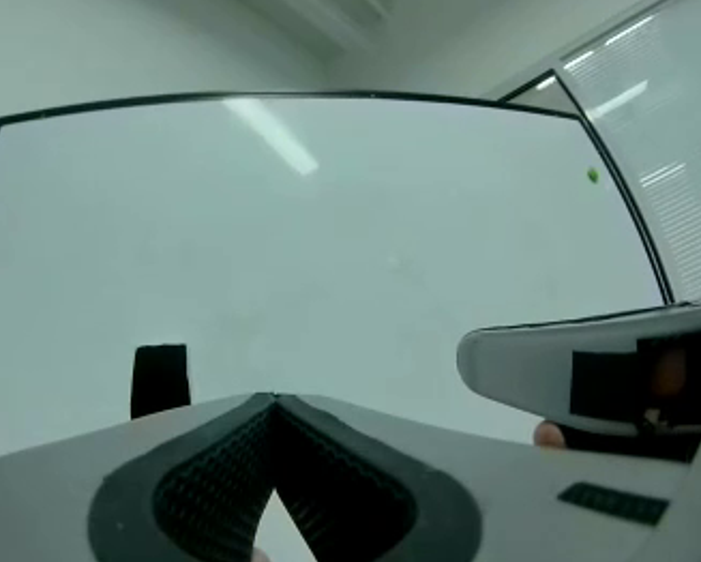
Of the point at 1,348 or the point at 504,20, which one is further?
the point at 504,20

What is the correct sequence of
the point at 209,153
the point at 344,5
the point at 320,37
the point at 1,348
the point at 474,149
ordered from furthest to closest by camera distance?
the point at 320,37, the point at 344,5, the point at 474,149, the point at 209,153, the point at 1,348

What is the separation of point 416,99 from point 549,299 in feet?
1.25

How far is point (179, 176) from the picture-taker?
0.35m

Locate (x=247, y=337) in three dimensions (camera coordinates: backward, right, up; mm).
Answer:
(-324, -104, -61)

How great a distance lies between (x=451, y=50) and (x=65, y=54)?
2.08 meters

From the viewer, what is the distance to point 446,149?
0.49 meters

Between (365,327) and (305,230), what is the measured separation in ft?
0.43

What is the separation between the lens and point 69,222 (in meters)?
0.28

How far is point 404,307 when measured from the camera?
0.39 m

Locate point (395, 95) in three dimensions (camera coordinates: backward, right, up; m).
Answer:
(-0.504, 0.088, 0.309)

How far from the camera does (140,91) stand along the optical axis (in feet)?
2.86

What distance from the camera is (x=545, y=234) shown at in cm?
50.1

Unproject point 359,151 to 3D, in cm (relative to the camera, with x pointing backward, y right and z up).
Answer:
(-44.0, 1.7, 18.2)

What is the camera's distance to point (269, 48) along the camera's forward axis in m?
1.69

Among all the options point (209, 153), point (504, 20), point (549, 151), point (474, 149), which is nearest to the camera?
point (209, 153)

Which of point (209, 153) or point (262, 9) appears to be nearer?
point (209, 153)

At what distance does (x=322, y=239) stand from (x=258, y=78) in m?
1.60

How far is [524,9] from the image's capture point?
4.812ft

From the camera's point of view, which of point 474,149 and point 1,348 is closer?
point 1,348

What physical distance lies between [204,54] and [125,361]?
154.0 centimetres

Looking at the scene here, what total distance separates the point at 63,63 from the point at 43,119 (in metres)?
0.71

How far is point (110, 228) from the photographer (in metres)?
0.30
